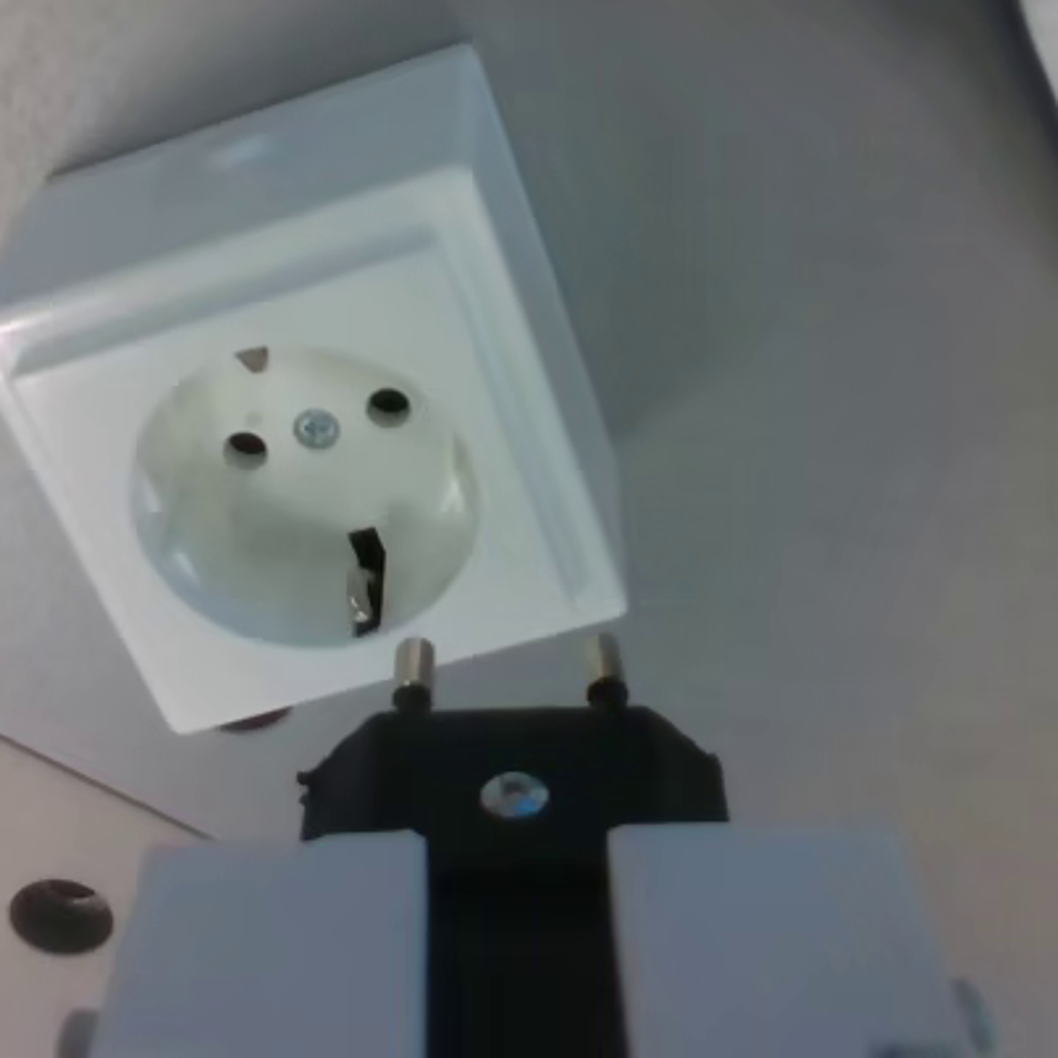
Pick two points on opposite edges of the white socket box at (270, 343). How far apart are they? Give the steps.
Physical size ≈ 7.3 cm
Opposite edges: (201, 132), (381, 679)
Apparent size = √((381 - 201)² + (679 - 132)²) = 576 px
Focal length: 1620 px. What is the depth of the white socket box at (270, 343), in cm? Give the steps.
Distance = focal length · physical size / apparent size = 1620 · 7.3 / 576 = 20.5 cm
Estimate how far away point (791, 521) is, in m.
0.241
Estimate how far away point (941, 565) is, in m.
0.244
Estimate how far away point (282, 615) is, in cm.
19.6
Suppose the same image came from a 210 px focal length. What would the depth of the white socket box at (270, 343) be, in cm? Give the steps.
Distance = focal length · physical size / apparent size = 210 · 7.3 / 576 = 2.7 cm
